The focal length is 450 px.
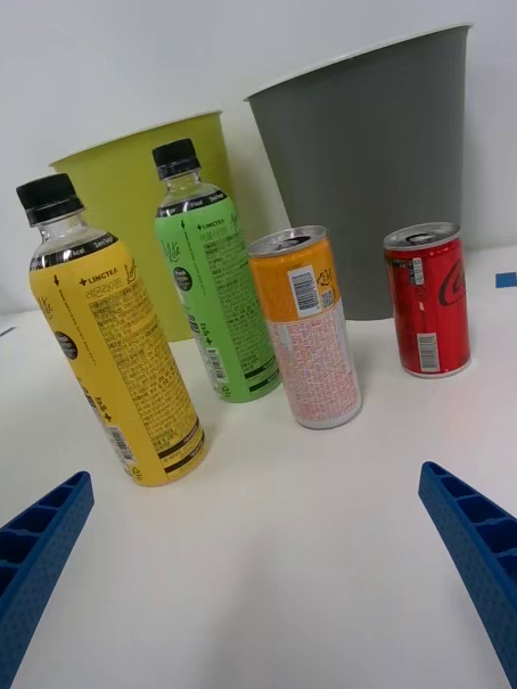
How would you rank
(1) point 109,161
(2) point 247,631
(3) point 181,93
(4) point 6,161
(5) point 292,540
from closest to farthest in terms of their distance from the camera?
(2) point 247,631, (5) point 292,540, (1) point 109,161, (3) point 181,93, (4) point 6,161

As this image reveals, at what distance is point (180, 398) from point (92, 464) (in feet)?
0.38

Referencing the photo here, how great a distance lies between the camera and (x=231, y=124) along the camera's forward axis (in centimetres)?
56.7

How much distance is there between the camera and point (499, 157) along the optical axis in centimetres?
48.7

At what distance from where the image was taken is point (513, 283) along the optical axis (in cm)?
43.6

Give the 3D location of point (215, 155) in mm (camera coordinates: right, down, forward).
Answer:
(-46, -204, 484)

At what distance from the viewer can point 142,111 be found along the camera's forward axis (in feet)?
1.96

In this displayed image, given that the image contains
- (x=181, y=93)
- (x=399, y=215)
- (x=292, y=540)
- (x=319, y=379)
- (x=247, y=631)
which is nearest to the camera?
(x=247, y=631)

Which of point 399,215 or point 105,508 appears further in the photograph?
point 399,215

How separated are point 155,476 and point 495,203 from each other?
1.552 ft

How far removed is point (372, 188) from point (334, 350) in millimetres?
172

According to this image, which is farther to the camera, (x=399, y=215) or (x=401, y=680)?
(x=399, y=215)

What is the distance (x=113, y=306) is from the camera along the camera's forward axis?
0.26 meters

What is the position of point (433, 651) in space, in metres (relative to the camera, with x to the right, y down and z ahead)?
(0.070, 0.123, 0.175)

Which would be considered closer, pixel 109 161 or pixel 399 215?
pixel 399 215

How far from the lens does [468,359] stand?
338mm

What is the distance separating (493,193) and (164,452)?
461 mm

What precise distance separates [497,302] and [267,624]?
34.4 centimetres

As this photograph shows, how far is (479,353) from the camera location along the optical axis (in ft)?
1.14

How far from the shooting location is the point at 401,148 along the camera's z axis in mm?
366

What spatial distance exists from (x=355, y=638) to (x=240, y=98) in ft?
1.84

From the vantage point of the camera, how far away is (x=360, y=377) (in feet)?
1.19

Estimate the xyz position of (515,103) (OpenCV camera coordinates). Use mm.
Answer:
(264, -248, 459)
